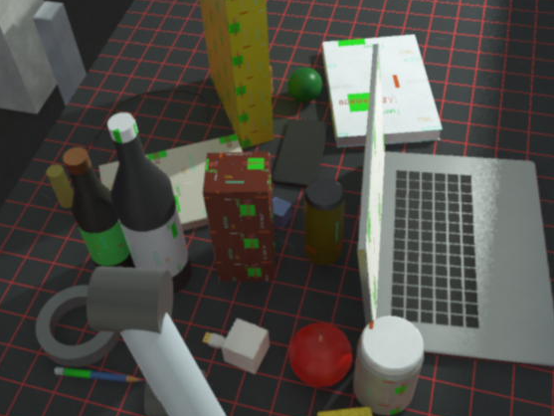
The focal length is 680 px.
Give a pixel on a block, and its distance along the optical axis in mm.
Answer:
(281, 212), 1005 mm

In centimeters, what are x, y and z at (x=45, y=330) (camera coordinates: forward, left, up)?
(89.9, 31.1, -16.5)

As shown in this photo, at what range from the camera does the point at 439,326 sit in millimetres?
898

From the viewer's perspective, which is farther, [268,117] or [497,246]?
[268,117]

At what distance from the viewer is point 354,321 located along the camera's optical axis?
92.0 centimetres

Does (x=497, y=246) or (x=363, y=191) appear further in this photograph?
(x=497, y=246)

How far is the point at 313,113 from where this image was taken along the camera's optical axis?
3.851 feet

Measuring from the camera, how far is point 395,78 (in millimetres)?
1185

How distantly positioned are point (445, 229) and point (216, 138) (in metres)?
0.39

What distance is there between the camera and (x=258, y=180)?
82.4 cm

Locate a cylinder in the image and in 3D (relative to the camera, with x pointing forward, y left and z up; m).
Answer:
(61, 185), at (1.023, 0.328, 0.034)

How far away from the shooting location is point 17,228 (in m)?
1.04

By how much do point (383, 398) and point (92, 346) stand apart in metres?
0.38

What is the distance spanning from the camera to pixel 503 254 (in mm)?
966

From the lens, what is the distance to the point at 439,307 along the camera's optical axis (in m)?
0.92

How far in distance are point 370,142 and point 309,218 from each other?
5.50 inches

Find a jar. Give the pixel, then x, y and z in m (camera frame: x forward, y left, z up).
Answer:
(388, 364), at (0.747, -0.121, -0.170)

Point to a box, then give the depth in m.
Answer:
(241, 215), 0.848 m

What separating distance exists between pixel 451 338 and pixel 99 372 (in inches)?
17.92

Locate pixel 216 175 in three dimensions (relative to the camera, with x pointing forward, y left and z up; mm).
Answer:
(831, 74, 39)
